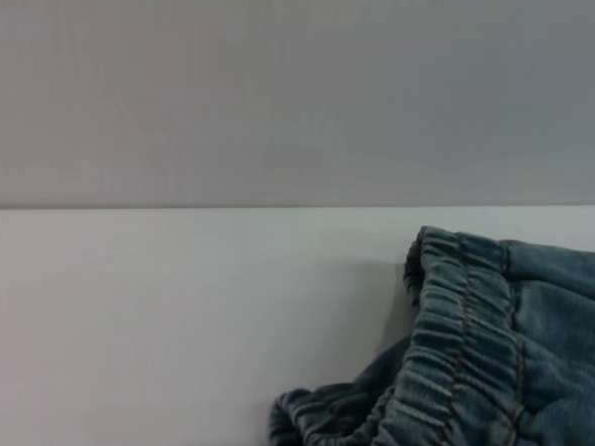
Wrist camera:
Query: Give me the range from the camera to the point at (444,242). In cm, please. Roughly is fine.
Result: ~28cm
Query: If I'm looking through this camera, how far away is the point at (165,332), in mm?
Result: ~278mm
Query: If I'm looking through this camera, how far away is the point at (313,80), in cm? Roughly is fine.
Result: ~29cm
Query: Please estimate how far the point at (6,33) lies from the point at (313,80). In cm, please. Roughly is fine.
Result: ~13cm
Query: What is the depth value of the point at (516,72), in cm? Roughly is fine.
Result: ~31cm
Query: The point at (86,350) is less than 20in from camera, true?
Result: yes
